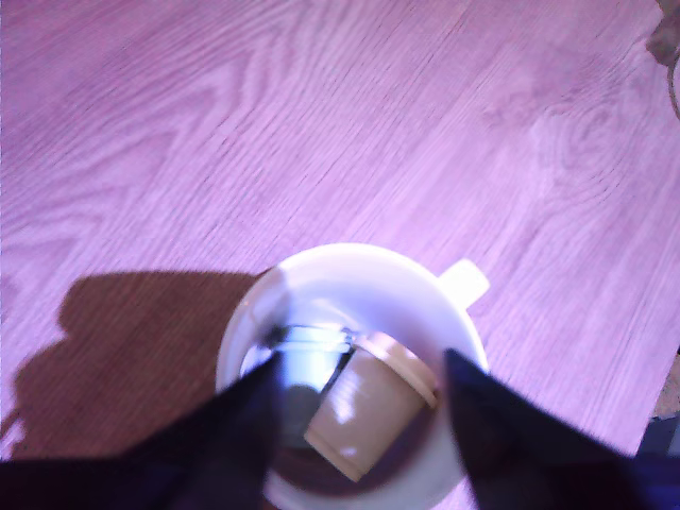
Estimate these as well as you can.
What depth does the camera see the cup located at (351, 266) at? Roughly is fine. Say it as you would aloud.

Sixteen centimetres

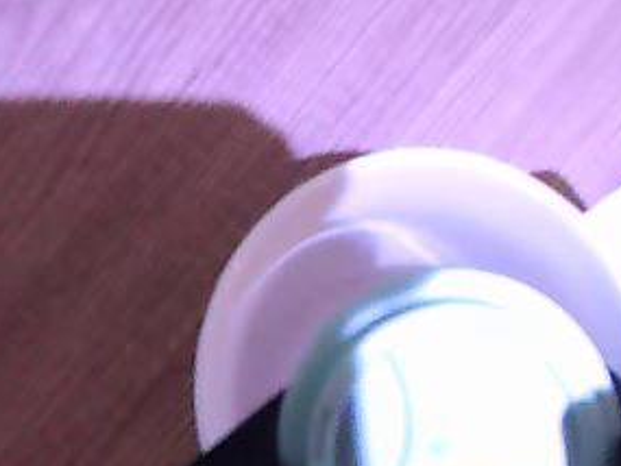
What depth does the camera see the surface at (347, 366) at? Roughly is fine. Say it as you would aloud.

Ten centimetres

